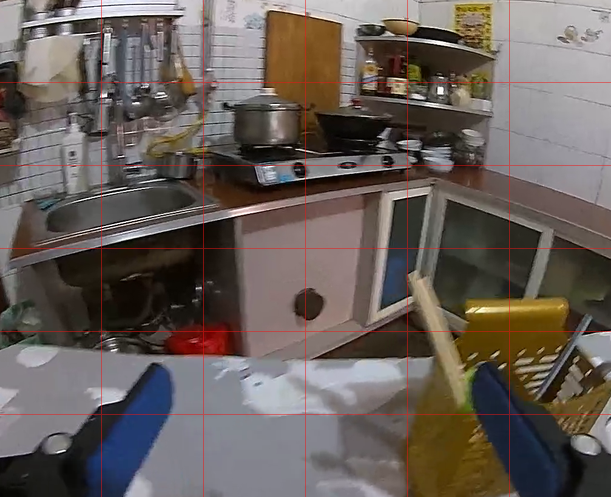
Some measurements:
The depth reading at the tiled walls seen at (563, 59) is 132.1 centimetres.
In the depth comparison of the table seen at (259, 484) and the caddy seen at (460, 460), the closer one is the caddy.
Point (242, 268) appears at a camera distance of 107.7 centimetres.
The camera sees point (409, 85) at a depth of 171.8 centimetres.
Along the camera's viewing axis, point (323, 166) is 121.2 centimetres out.
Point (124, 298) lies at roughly 125.7 centimetres from the camera.
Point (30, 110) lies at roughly 97.5 centimetres from the camera.
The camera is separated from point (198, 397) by 36.6 centimetres.
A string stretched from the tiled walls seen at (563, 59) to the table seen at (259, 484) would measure 199.8 centimetres.
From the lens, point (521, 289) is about 128.5 centimetres away.
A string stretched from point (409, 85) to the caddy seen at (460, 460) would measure 183.1 centimetres.
